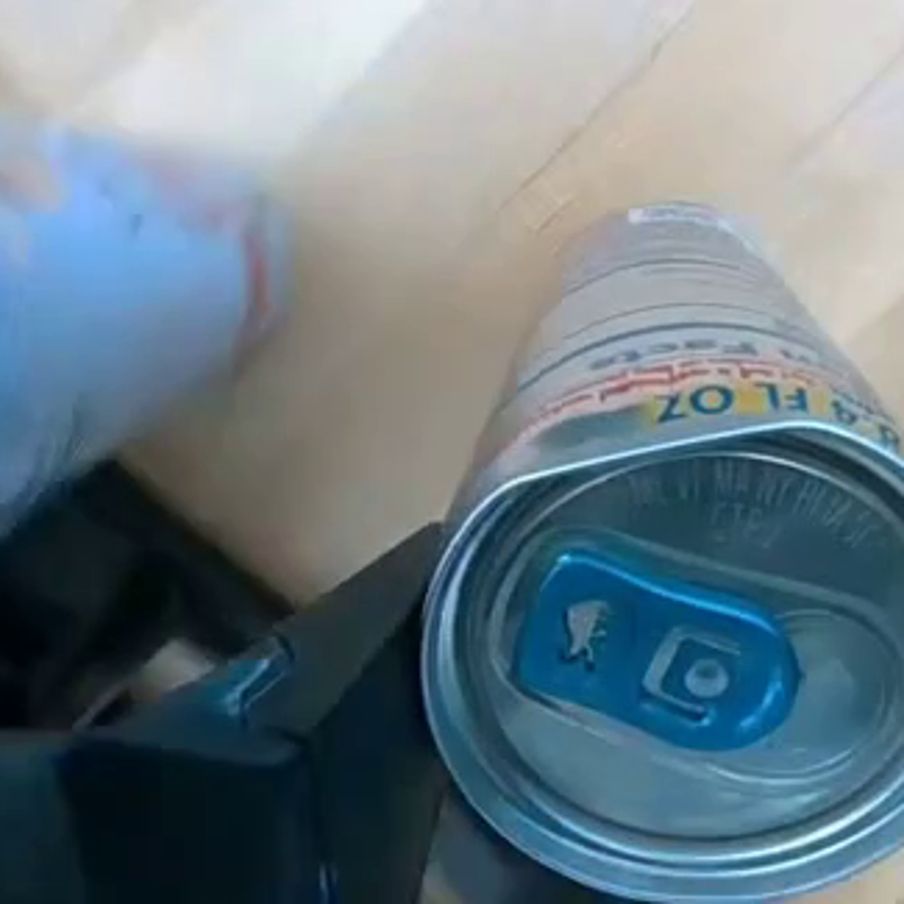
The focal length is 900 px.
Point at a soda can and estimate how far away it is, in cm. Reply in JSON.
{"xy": [713, 666], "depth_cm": 8.4}
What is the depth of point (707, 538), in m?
0.084
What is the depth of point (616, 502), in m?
0.083
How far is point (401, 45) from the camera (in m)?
0.219
